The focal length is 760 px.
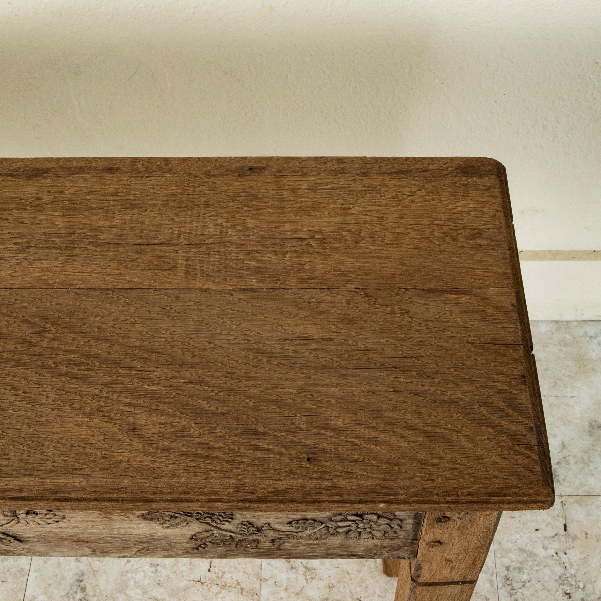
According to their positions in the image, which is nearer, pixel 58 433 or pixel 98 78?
pixel 58 433

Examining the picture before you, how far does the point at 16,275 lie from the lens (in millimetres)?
874

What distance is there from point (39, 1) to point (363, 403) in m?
0.81

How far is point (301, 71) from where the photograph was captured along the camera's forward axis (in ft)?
4.11

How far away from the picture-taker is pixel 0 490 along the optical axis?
74 centimetres

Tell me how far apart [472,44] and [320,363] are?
0.67m

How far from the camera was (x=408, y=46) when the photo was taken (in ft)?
3.99

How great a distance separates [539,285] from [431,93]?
2.05 ft

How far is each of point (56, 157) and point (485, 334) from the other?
2.14 ft

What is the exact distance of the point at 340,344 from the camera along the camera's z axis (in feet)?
2.72

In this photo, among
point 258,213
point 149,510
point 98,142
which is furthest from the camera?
point 98,142

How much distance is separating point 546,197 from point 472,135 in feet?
0.84

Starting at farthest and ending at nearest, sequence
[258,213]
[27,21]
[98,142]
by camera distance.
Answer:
[98,142]
[27,21]
[258,213]

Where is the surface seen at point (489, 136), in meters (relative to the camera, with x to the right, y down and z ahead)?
(0.34, -0.30, 1.38)

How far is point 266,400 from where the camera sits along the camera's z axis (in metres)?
0.79

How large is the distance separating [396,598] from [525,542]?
2.05 feet

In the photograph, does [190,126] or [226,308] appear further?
[190,126]

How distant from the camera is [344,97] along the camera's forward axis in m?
1.30

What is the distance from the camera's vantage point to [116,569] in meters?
1.48

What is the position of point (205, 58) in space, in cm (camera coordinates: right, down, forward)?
(-15, -39, 123)

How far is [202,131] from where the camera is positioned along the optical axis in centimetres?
136

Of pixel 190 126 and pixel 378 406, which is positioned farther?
pixel 190 126

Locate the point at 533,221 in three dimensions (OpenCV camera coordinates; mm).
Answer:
(484, -165, 1593)
